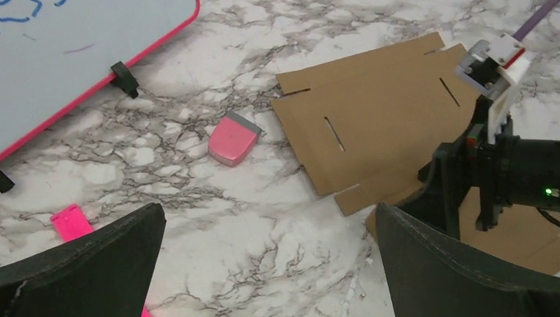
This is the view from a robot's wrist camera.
Input: Which is more close to camera, pixel <320, 169> or pixel <425, 276>?
Output: Pixel <425, 276>
Input: Estimate how far from the lens pixel <527, 115> is.
Output: About 51.1 cm
Input: From this vantage point, how far off is pixel <254, 45>?
Output: About 47.3 cm
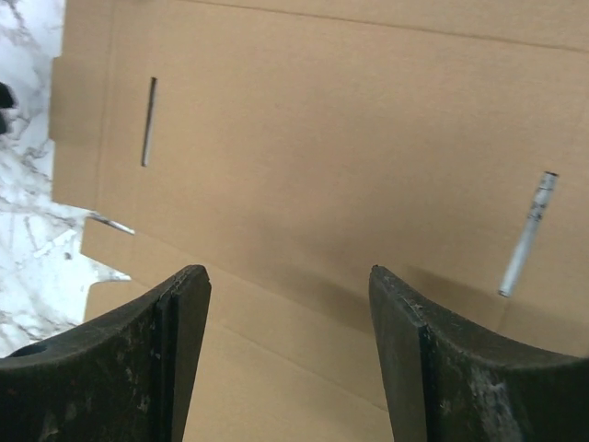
Input: Which is more close to camera, pixel <308, 398> or pixel <111, 399>?
Output: Pixel <111, 399>
Input: Estimate how far from the lens pixel <64, 275> is.
Output: About 27.9 cm
Input: From this vantage point, how far off is pixel <254, 150>?
Output: About 20.0 cm
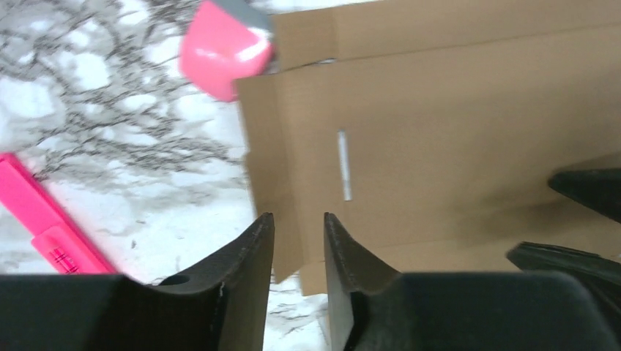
Input: Which is more close to camera, pixel <247, 286> or pixel <56, 177>?
Output: Pixel <247, 286>
Input: Estimate how far from the lens pixel <269, 55> is.
Output: About 16.7 cm
Input: From this vantage point, how far off is pixel <515, 199>?
Output: About 21.7 cm
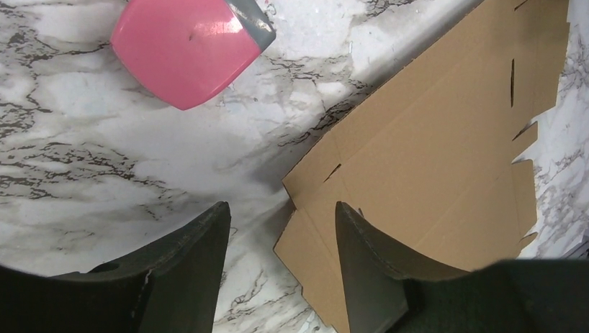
Input: Which is more close to camera, pixel <179, 25> or pixel <484, 149>?
Output: Pixel <179, 25>
Input: Estimate how far from the lens pixel <438, 44> is.
Output: About 19.9 cm
Input: From this vantage point, how far off is pixel <413, 126>?
Output: About 21.7 cm
